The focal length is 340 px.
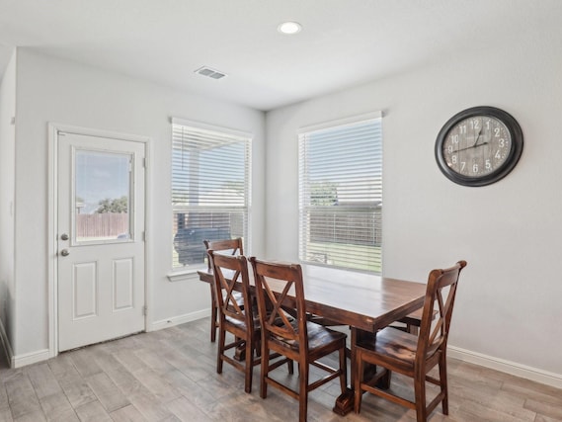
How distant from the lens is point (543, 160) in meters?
2.63

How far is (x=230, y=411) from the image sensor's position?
2.20 m

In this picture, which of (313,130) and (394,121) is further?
(313,130)

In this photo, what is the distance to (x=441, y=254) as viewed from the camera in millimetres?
3139

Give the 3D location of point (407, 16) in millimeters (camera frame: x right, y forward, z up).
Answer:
(877, 2409, 1352)

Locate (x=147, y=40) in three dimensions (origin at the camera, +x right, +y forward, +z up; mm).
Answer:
(-1062, 2725, 1360)

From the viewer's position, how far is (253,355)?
96.1 inches

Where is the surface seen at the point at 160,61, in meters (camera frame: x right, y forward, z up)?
(-1.10, 3.13, 1.36)

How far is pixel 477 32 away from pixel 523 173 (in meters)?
1.14

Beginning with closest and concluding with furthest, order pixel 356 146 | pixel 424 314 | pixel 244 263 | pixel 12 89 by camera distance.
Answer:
pixel 424 314 < pixel 244 263 < pixel 12 89 < pixel 356 146

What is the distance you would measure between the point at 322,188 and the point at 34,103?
295 cm

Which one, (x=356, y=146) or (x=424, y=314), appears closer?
(x=424, y=314)

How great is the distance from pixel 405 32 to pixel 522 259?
1976 mm

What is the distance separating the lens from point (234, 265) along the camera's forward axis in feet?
7.81

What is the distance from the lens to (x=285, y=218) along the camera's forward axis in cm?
453

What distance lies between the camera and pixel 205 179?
13.7ft

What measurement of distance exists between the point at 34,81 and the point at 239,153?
2.29 metres

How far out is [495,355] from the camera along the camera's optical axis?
2.85m

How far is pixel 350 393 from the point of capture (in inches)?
89.4

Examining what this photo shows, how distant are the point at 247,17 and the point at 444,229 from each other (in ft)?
7.87

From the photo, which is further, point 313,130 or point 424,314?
point 313,130

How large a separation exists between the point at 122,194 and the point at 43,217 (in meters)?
0.71

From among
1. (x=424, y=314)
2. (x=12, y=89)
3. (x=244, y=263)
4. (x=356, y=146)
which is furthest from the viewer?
(x=356, y=146)
